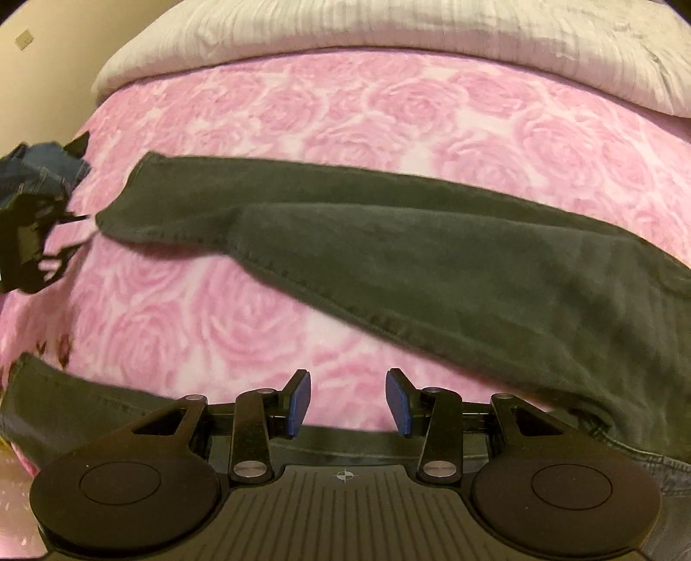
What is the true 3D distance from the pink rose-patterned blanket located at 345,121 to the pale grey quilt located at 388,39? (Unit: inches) Close to 8.8 inches.
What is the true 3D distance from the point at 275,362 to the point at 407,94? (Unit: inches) Close to 14.1 inches.
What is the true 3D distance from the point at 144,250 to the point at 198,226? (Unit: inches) Close to 3.5 inches.
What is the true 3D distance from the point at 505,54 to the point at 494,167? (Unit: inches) Close to 10.2 inches.
